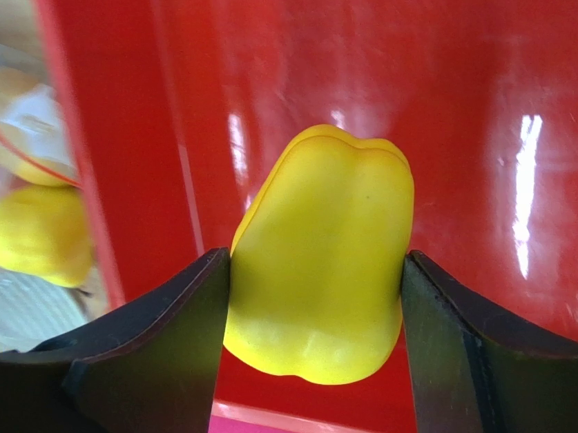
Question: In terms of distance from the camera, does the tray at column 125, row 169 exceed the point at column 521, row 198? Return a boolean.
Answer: True

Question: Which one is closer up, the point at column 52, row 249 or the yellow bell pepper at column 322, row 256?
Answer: The yellow bell pepper at column 322, row 256.

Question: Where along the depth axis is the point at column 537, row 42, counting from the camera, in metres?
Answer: 0.209 metres.

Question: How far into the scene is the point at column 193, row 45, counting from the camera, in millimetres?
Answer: 288 millimetres.

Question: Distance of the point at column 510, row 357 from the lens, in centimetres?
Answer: 6.0 centimetres.

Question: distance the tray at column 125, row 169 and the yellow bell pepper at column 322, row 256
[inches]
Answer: 7.3 inches.

